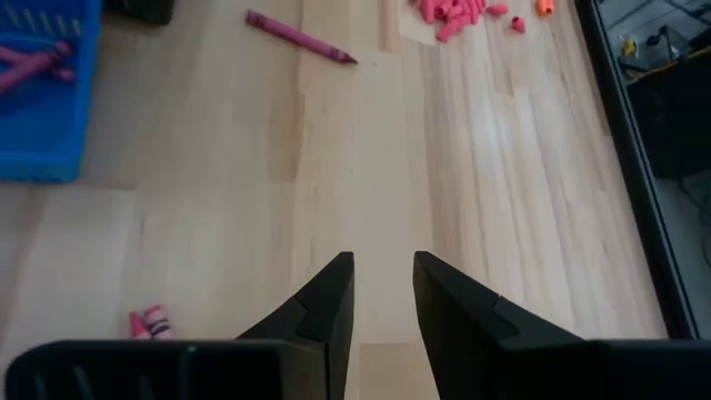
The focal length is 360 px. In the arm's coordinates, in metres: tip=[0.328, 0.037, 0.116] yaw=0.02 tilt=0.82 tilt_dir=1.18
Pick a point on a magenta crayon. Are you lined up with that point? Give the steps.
Magenta crayon: at (260, 21)
Spot straight below the gripper: (289, 302)
Offset right in the image ≈ -0.038 m
Offset up in the image ≈ 0.203 m
Image right, in the arm's axes = (cos(yaw), sin(yaw)) = (cos(0.02), sin(0.02)) = (1.000, 0.020)
Image up, in the arm's axes = (-sin(yaw), cos(yaw)) = (-0.020, 1.000)
Move = offset right × image right + offset up × image up = -0.038 × (1.000, 0.020) + 0.203 × (-0.020, 1.000) = (-0.042, 0.202) m
Target = tip + move = (0.328, 0.037) + (-0.042, 0.202) = (0.286, 0.239) m
Distance to move = √((-0.042)² + 0.202²) = 0.206 m
Lined up (within 0.02 m)? 0.206 ≥ 0.02, so no
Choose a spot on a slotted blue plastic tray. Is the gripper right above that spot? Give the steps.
Slotted blue plastic tray: at (46, 106)
Spot straight below the gripper: (289, 302)
Offset right in the image ≈ -0.146 m
Offset up in the image ≈ 0.100 m
Image right, in the arm's axes = (cos(yaw), sin(yaw)) = (cos(0.02), sin(0.02)) = (1.000, 0.020)
Image up, in the arm's axes = (-sin(yaw), cos(yaw)) = (-0.020, 1.000)
Move = offset right × image right + offset up × image up = -0.146 × (1.000, 0.020) + 0.100 × (-0.020, 1.000) = (-0.148, 0.097) m
Target = tip + move = (0.328, 0.037) + (-0.148, 0.097) = (0.180, 0.134) m
Distance to move = √((-0.148)² + 0.097²) = 0.177 m
Lined up (within 0.02 m)? 0.177 ≥ 0.02, so no
